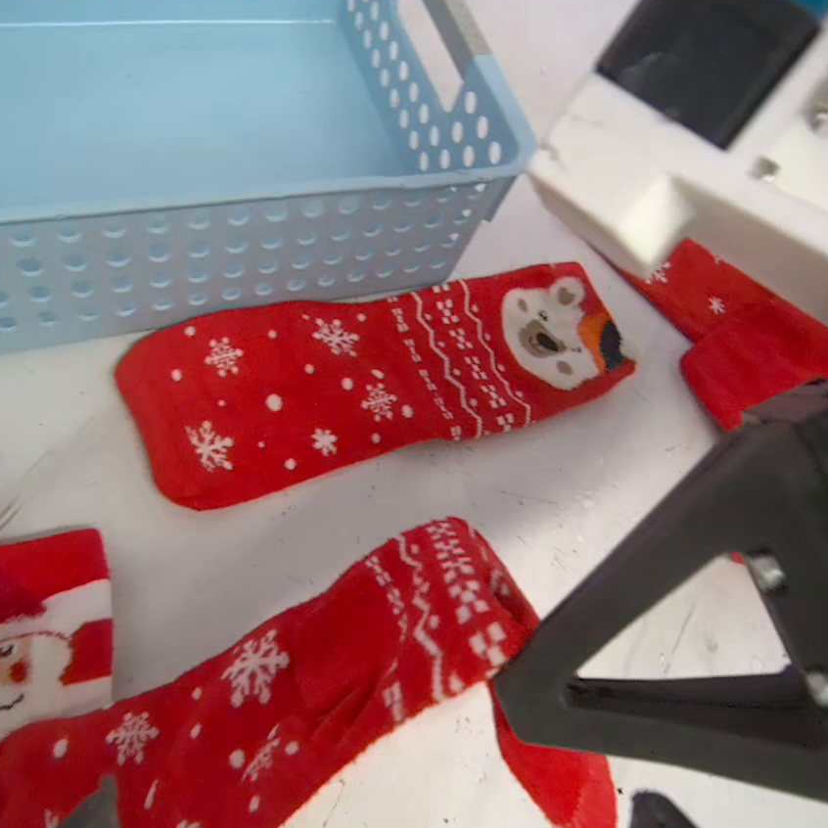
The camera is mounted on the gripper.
### Which way would a fan aimed from the matching sock at [748, 370] at the snowflake sock at [278, 394] push the air, right or left as seen by the camera?
[a] right [b] left
[b]

### Reading this photo left to right like a line of text, which comes first, the matching sock at [748, 370] or the snowflake sock at [278, 394]?
[a] the snowflake sock [b] the matching sock
[a]

### If the camera pans steadily, which direction, right or left, keeps the blue basket at [30, 113] in view the longest?
[a] right [b] left
[b]

